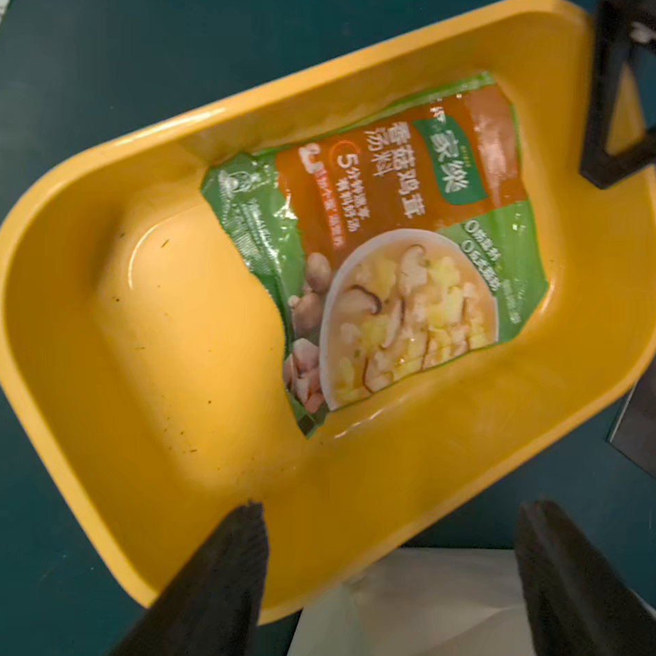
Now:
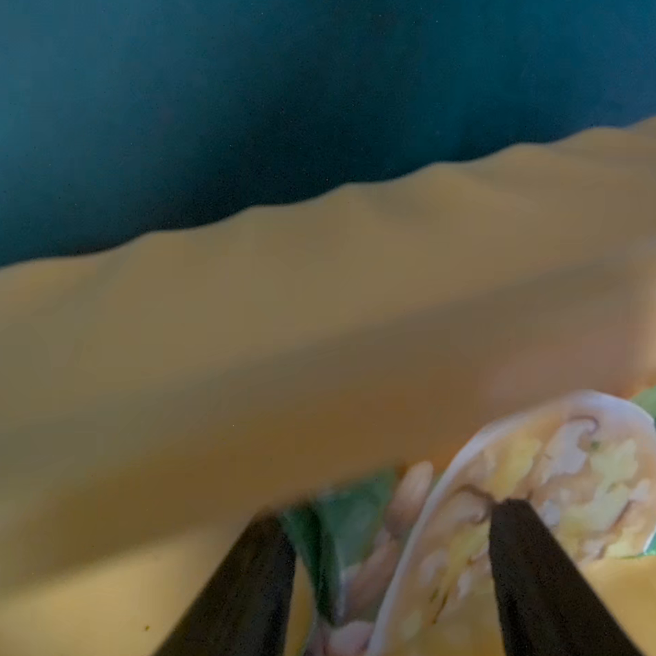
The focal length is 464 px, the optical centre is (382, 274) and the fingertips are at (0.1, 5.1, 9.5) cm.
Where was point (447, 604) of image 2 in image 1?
[370, 366]
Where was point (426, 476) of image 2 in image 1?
[325, 265]
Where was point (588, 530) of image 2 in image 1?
[448, 322]
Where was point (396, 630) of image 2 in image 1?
[336, 365]
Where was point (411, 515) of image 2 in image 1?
[323, 284]
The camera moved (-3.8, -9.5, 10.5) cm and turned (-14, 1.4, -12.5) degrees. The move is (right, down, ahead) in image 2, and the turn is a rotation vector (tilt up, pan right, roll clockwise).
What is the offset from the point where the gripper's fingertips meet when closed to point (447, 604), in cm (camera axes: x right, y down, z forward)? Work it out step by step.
Same point in image 1: (370, 366)
Lens distortion: small
Without the rotation = (370, 366) rotated by (14, -1.4, 12.5) degrees = (352, 246)
Parallax in y = 246 - 604 = -358 px
Pixels from centre = 246 - 274 = -28 px
Depth = (focal length × move down - pixels from centre × move ahead) / parallax = (464 × (-9.5) - (-28) × 10.5) / (-358) = (-4408 - (-294)) / (-358) = -4114 / (-358) = 11.5 cm
Right of the camera ≈ 1.6 cm
Down from the camera ≈ 7.7 cm
From the fingertips = (right, down, depth) - fingertips = (1.6, 7.7, 11.5) - (0.1, 5.1, 9.5) = (1.5, 2.6, 2.0) cm
Between the fingers? no
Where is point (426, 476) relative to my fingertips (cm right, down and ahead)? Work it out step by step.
Same point in image 1: (325, 265)
Lens distortion: small
Without the rotation = (325, 265) rotated by (14, -1.4, 12.5) degrees = (327, 135)
Parallax in y = 135 - 476 = -341 px
Pixels from centre = 135 - 274 = -139 px
Depth = (focal length × move down - pixels from centre × move ahead) / parallax = (464 × (-9.5) - (-139) × 10.5) / (-341) = (-4408 - (-1459.5)) / (-341) = -2948.5 / (-341) = 8.6 cm
Right of the camera ≈ 0.8 cm
Down from the camera ≈ 3.5 cm
From the fingertips = (right, down, depth) - fingertips = (0.8, 3.5, 8.6) - (0.1, 5.1, 9.5) = (0.7, -1.6, -0.9) cm
Between the fingers? maybe
